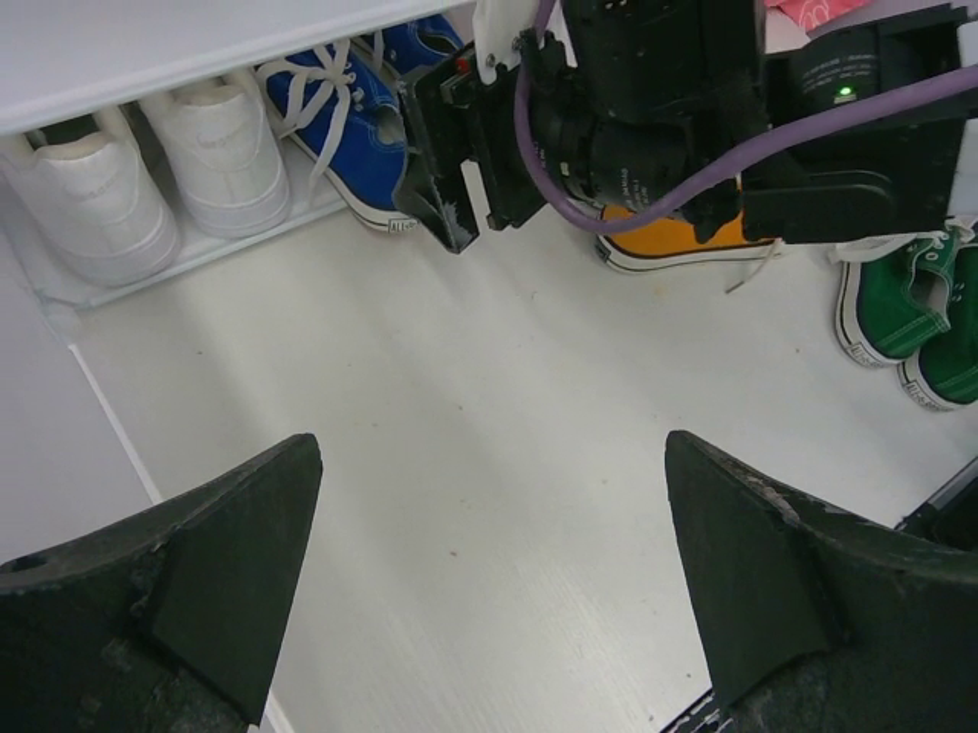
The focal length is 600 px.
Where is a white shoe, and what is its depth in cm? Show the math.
Pixel: (208, 122)
Opposite edges: (174, 174), (275, 140)
Apparent size = sqrt((275 - 174)^2 + (174 - 140)^2) = 107 px
Real size: about 7.1 cm
Distance from the camera = focal length * real size / apparent size = 600 * 7.1 / 107 = 39.8 cm
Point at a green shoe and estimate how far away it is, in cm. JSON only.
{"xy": [891, 309], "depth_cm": 50.1}
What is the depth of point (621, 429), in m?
0.459
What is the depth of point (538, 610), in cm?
39.5
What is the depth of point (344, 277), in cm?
46.6
